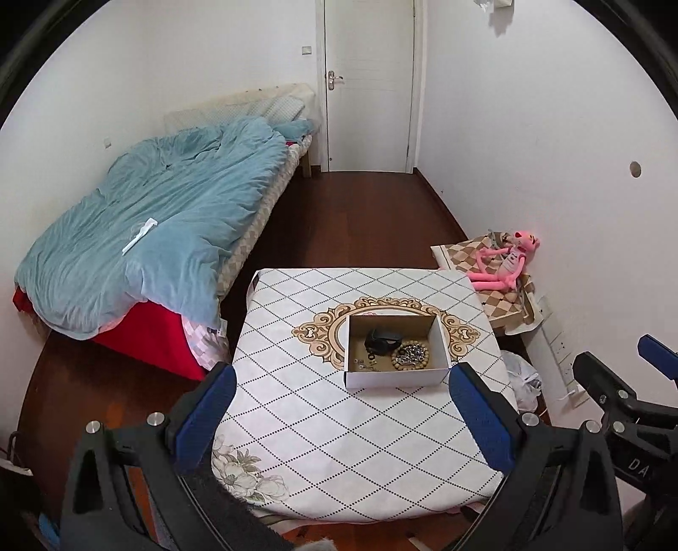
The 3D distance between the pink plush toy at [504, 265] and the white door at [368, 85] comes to 1.989 m.
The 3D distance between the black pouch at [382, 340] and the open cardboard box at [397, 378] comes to 0.082 m.
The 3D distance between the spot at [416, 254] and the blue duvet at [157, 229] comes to 1.312 m.
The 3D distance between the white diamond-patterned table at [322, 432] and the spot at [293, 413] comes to 0.064 m.
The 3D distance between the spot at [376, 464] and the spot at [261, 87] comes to 2.611 m.
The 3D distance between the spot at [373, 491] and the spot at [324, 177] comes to 2.462 m.
